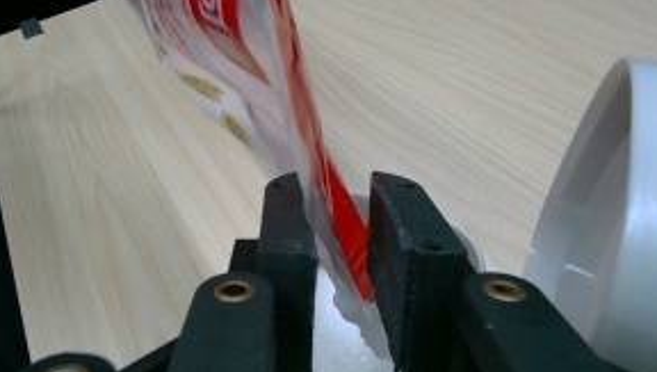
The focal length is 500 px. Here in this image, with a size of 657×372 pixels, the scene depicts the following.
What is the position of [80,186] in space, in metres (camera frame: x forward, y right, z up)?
(0.345, -0.178, 0.000)

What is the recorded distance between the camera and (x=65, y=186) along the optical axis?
1.138ft

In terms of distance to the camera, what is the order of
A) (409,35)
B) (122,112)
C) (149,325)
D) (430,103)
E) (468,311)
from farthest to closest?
(409,35)
(122,112)
(430,103)
(149,325)
(468,311)

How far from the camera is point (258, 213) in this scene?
1.029 feet

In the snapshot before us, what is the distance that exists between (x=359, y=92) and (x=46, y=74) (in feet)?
1.000

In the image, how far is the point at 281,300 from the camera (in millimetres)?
77

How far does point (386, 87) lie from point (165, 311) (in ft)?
0.770

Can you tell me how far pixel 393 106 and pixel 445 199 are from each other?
0.099m

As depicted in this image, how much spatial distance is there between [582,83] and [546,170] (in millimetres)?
100

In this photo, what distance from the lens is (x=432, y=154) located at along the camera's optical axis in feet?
1.107

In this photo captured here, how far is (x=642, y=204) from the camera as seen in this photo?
0.255 ft

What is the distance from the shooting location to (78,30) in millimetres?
514

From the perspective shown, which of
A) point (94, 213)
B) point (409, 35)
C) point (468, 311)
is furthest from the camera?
point (409, 35)

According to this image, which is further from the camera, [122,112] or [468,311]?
[122,112]

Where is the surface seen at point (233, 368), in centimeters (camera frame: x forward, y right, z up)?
(5.6, -1.1, -2.1)

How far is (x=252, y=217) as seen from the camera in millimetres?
311

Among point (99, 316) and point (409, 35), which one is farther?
point (409, 35)

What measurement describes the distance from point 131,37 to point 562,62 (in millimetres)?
398

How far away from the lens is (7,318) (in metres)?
0.368

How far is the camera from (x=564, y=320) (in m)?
0.067

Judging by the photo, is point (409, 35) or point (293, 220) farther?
point (409, 35)

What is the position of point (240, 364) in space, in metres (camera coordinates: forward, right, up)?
(0.057, -0.010, -0.021)

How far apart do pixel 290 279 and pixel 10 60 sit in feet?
1.764
